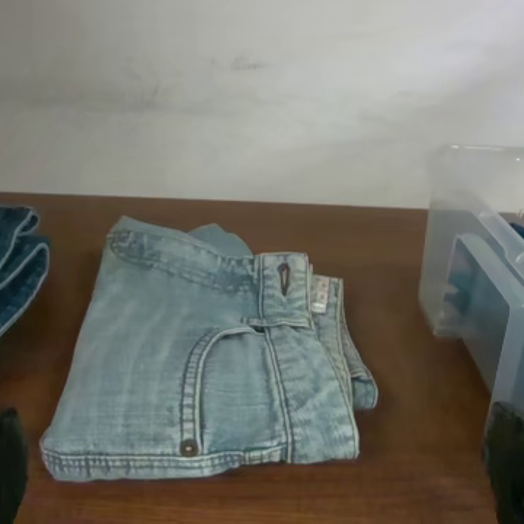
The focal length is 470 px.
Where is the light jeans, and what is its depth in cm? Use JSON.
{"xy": [214, 350], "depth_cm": 30.8}
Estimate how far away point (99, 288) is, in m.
0.378
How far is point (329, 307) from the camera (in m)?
0.382
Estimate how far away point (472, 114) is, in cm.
56.7
